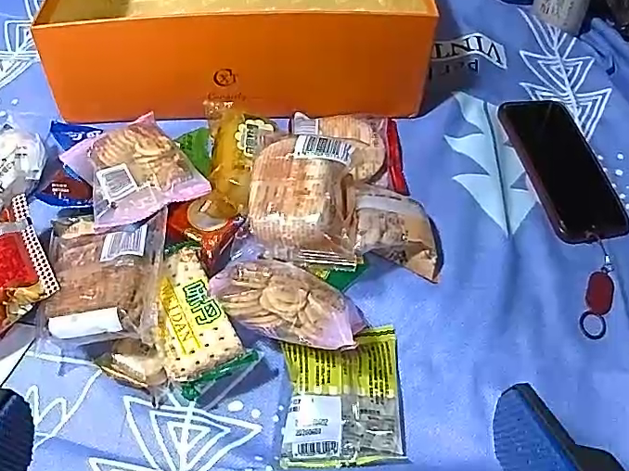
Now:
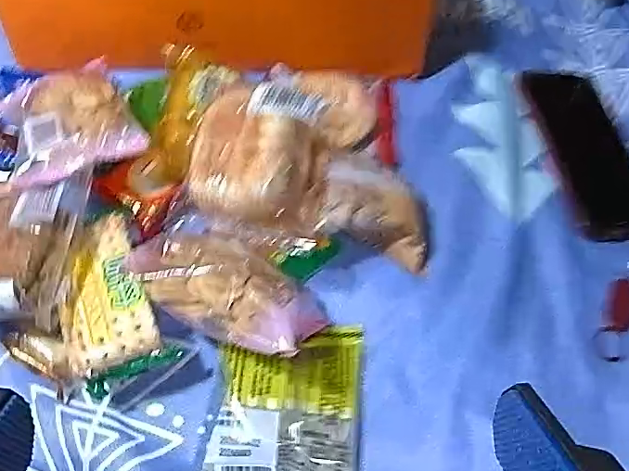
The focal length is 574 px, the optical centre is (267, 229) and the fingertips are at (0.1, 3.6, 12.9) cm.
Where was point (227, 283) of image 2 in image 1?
[294, 297]
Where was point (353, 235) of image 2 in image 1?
[380, 252]
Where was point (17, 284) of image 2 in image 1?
[120, 311]
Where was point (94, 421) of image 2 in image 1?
[185, 420]
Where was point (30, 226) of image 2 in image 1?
[123, 262]
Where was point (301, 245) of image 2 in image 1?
[344, 263]
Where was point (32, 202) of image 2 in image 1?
[119, 241]
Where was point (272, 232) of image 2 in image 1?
[321, 254]
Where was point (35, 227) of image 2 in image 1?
[129, 262]
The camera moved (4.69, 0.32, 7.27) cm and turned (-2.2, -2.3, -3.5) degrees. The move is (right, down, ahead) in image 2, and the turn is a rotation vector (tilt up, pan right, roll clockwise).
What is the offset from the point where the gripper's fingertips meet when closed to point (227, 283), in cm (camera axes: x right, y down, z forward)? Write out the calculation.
In image 1: (294, 297)
Lens distortion: small
Without the rotation = (294, 297) rotated by (2.2, 2.3, 3.5) degrees = (313, 277)
Disparity in x = 313 - 227 = 86 px
Pixels from centre = 313 - 267 = 46 px
Depth = (focal length * move right - pixels from centre * move ahead) / disparity = (574 * 4.69 - 46 * 7.27) / 86 = (2692.06 - 334.42) / 86 = 2357.64 / 86 = 27.4 cm
Right of the camera = (x - centre x) * depth / focal length = (227 - 267) * 27.4 / 574 = -1.9 cm
Down from the camera = (y - centre y) * depth / focal length = (283 - 229) * 27.4 / 574 = 2.6 cm
From the fingertips = (right, down, depth) - fingertips = (-1.9, 2.6, 27.4) - (0.1, 3.6, 12.9) = (-2.0, -1.0, 14.5) cm
Between the fingers? no
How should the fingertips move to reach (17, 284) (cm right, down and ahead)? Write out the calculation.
In image 1: (120, 311)
Lens distortion: too large to triangulate
Depth ~ 26.3 cm
Right of the camera ~ -12.3 cm
Down from the camera ~ 2.7 cm
From the fingertips = (right, down, depth) - fingertips = (-12.3, 2.7, 26.3) - (0.1, 3.6, 12.9) = (-12.4, -0.9, 13.4) cm
Between the fingers? no
